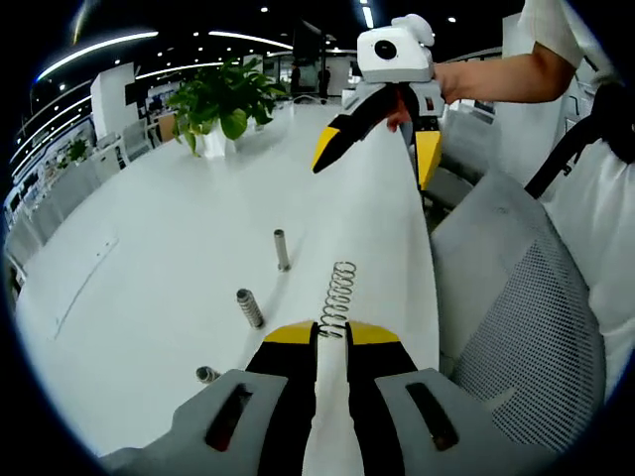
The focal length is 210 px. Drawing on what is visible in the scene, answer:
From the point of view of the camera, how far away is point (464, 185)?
1.208 meters

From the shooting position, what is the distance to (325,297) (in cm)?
23.5

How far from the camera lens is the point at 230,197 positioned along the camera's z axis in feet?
1.269

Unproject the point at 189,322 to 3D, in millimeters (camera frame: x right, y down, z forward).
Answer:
(-160, 105, 189)

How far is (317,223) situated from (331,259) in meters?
0.077

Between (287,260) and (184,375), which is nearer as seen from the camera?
(184,375)

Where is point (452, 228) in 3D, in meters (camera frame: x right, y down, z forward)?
(0.193, -0.006, 0.280)

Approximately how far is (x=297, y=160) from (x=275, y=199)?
0.200 metres

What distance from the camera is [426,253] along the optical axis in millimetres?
294

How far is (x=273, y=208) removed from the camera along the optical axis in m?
0.362

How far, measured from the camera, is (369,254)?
0.290 metres

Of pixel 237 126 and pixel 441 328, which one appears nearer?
pixel 441 328

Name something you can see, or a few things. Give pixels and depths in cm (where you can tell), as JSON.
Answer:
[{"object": "spring", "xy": [337, 295]}, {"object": "bare pin", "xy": [283, 249], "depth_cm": 23.9}, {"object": "grey mesh chair", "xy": [525, 326]}]

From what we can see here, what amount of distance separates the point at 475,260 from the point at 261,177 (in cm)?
44.5

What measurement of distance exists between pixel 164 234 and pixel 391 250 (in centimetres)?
38.7

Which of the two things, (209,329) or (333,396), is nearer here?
(333,396)

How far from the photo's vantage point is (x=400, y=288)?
24.7 cm

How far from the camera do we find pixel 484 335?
0.537 ft
